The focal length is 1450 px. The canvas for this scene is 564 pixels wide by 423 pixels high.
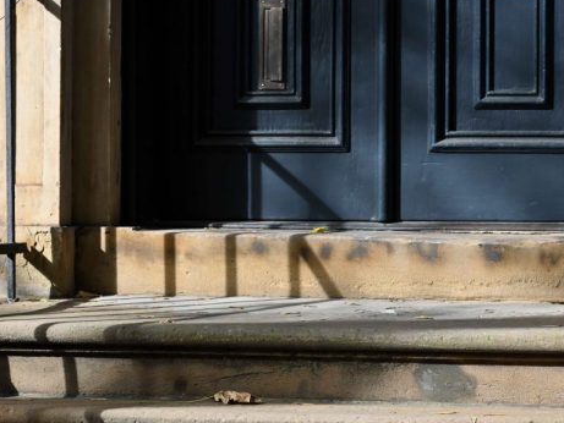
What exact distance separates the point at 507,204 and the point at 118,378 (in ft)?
5.89

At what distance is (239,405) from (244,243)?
108 cm

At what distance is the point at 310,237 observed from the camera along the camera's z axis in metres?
5.14

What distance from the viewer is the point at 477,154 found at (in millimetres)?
5465

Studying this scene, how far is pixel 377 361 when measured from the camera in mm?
4213

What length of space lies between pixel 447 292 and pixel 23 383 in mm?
1497

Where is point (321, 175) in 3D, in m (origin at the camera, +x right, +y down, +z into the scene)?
(0.15, -0.14, 5.60)

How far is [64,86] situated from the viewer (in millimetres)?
5268

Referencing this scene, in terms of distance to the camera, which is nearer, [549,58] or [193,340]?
[193,340]

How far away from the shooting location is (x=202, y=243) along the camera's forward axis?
17.0 feet

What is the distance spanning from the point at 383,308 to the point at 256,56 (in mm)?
1331

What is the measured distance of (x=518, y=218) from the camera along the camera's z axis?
17.8 ft

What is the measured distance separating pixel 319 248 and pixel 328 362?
0.92m

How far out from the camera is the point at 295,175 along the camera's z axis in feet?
18.4

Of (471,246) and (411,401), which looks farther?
(471,246)

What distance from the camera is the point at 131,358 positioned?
171 inches

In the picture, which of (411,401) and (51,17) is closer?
(411,401)

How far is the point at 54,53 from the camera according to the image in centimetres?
524

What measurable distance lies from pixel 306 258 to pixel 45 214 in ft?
3.15

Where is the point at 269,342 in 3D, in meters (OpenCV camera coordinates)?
(-0.04, 0.38, 4.24)

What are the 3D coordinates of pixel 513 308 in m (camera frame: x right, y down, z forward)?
(0.76, 0.32, 4.74)
